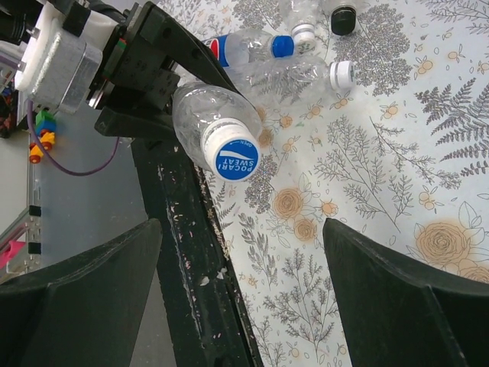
If the arm drove the camera straight at either of the white bottle cap at column 230, row 147 or the blue cap at column 283, row 43 at the same speed, which would leave more time to stop before impact?
The blue cap
With only the camera's flash as light, would the blue-labelled bottle at column 250, row 45 receive more flash light than the white bottle cap at column 230, row 147?
No
